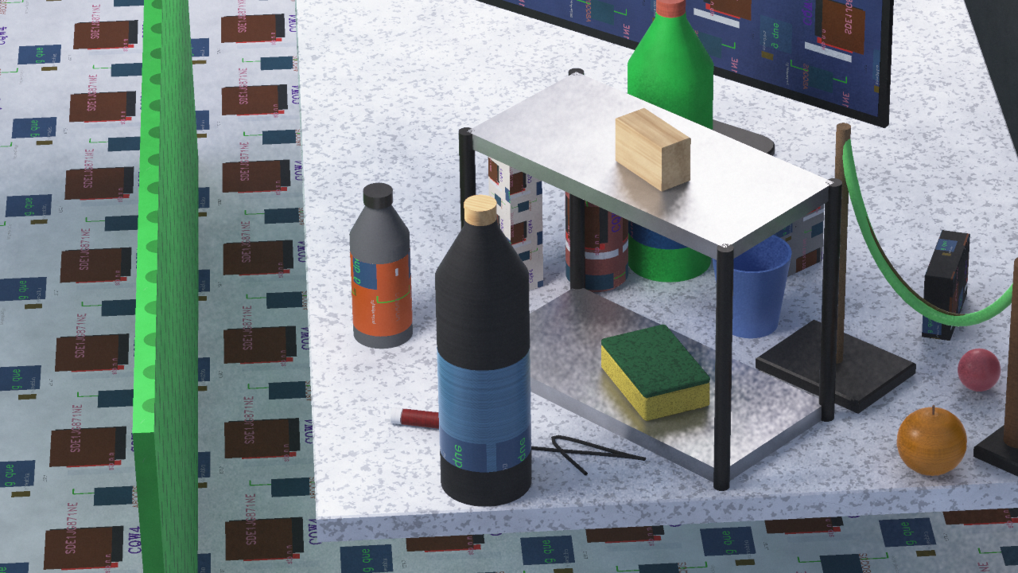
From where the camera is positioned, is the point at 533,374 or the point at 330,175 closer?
the point at 533,374

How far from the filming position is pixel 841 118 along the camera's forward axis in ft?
14.697

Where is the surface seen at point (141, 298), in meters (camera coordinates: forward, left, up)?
(3.968, 0.362, -0.011)

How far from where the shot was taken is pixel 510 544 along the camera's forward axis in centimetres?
484.5

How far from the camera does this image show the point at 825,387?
3.948 m

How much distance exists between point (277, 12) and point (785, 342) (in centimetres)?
209.4

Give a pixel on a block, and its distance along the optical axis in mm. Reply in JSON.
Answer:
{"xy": [653, 149], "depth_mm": 3810}

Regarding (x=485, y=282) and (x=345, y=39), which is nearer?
(x=485, y=282)

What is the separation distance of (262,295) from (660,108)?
1465 mm

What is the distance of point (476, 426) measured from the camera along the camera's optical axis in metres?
3.806

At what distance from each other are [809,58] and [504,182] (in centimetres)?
36.5

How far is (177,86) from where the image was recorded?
16.080ft

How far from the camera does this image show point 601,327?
13.415ft

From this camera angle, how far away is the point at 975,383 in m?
3.988

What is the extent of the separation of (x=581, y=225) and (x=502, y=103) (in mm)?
439

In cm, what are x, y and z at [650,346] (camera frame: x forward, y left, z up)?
(399.5, -14.1, -5.9)

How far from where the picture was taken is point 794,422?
393.7 centimetres

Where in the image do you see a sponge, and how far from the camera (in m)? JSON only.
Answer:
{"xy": [655, 372], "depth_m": 3.955}

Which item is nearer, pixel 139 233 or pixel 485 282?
pixel 485 282
